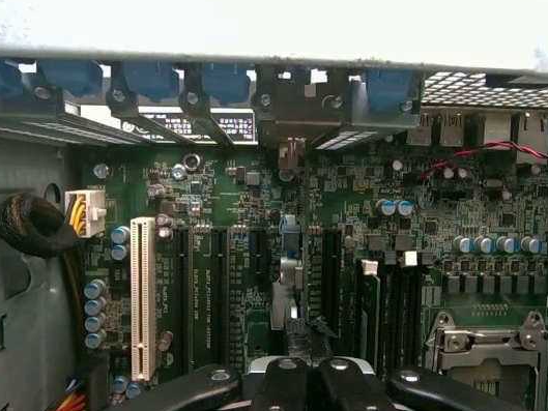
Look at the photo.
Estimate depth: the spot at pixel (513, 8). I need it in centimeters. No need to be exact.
8 centimeters.

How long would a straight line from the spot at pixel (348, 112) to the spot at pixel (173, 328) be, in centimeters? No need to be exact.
17 centimeters.

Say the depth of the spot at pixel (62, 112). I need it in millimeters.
117 millimeters.

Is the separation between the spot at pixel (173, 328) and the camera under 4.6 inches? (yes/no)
No.

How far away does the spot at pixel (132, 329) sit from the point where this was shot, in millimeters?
217 millimeters.

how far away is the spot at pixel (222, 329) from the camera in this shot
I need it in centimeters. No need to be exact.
23 centimeters.

